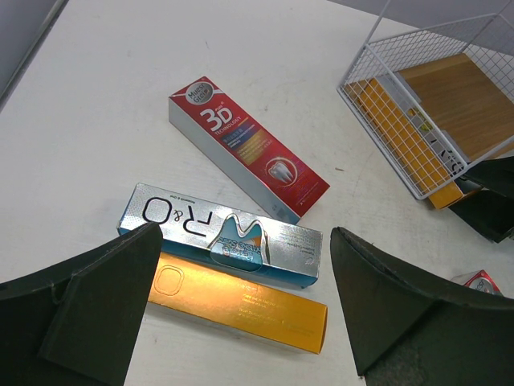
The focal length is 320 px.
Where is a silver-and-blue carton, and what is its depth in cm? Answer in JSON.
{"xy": [207, 232], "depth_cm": 28.6}
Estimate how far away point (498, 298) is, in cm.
7.0
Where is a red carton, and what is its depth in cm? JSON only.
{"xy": [243, 149], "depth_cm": 33.3}
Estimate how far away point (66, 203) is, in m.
0.31
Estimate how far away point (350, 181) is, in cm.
39.5
